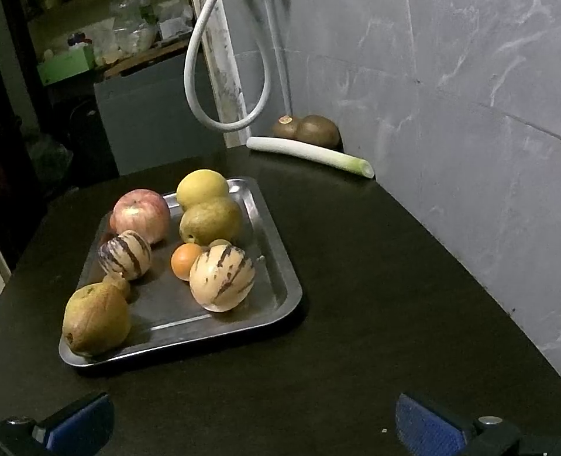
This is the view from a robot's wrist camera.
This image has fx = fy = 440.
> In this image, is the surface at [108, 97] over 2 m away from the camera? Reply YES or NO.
NO
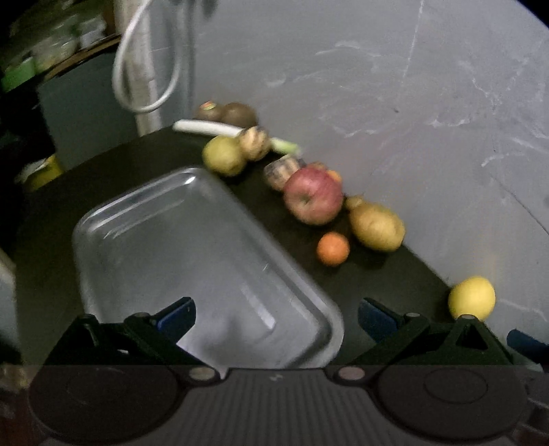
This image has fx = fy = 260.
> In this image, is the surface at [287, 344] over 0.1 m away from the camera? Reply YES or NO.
YES
